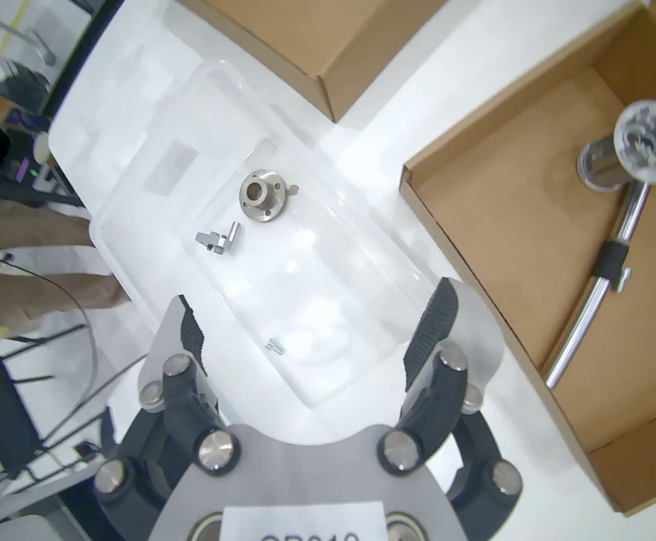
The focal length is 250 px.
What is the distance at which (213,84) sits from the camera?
8.40 inches

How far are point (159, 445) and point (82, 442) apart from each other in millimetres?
1517

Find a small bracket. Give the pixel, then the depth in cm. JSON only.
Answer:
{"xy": [219, 240], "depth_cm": 28.5}

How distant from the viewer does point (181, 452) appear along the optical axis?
6.5 cm

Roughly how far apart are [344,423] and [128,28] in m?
0.608

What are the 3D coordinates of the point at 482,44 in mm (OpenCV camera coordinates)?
(157, -216, 213)

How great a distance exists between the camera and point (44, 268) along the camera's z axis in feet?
3.992

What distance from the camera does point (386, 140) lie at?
9.57 inches

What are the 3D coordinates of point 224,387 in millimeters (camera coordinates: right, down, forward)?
(-116, 146, 304)

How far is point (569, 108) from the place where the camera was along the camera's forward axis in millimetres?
195

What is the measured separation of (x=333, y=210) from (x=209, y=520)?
243 mm

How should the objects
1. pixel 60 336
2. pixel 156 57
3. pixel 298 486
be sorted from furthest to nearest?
pixel 60 336, pixel 156 57, pixel 298 486

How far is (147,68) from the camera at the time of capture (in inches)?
12.37

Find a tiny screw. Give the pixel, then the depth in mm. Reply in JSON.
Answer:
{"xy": [274, 348], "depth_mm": 287}

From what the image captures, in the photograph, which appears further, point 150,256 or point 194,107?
point 150,256

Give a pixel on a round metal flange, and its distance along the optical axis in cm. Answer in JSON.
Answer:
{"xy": [262, 196], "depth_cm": 26.1}

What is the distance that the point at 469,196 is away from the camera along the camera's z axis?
0.727ft

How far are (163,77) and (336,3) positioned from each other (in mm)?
236

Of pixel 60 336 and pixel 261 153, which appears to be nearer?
pixel 261 153

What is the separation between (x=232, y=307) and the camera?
0.299 meters
